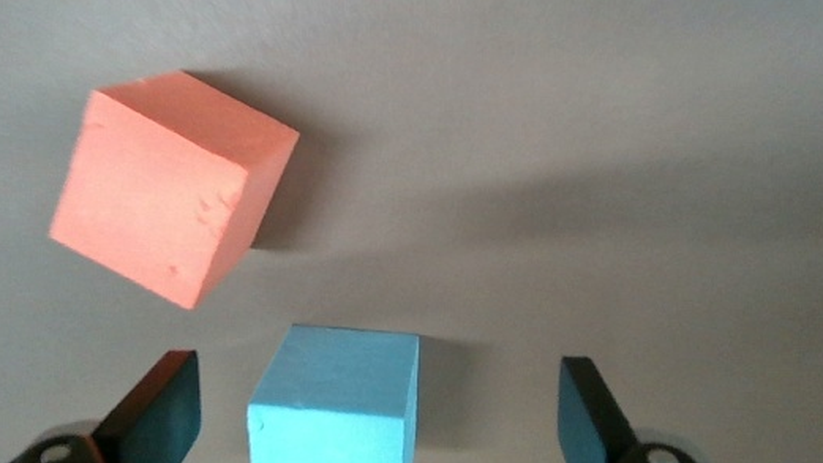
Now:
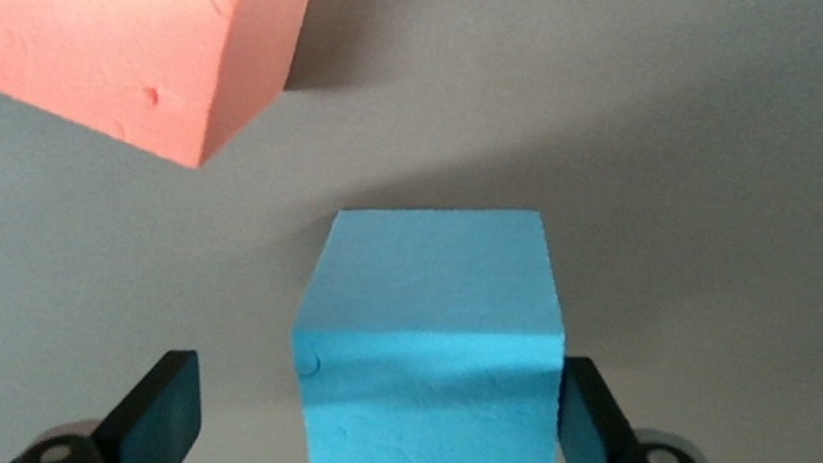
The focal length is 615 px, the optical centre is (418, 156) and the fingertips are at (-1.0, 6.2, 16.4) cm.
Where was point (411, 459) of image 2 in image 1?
out of view
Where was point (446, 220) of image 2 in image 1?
[357, 338]
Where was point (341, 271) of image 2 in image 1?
[284, 368]
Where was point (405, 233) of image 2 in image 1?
[329, 345]
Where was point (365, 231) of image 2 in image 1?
[304, 342]
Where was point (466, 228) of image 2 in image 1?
[369, 345]
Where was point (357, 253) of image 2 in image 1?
[296, 357]
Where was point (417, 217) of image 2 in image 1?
[339, 334]
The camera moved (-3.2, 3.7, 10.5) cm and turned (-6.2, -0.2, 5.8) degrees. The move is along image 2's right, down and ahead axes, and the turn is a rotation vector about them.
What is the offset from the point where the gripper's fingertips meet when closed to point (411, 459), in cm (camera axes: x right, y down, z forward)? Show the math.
Same point in image 1: out of view, so can't triangulate
Estimated depth ≈ 14.6 cm
Right of the camera = (x − centre x) × depth ÷ focal length = (411 − 418) × 14.6 ÷ 615 = -0.2 cm
Down from the camera = (y − centre y) × depth ÷ focal length = (459 − 156) × 14.6 ÷ 615 = 7.2 cm
From the fingertips = (right, down, depth) − fingertips = (-0.2, 7.2, 14.6) − (-1.0, 6.2, 16.4) = (0.8, 1.0, -1.8) cm
Is that point where the fingertips would close? yes
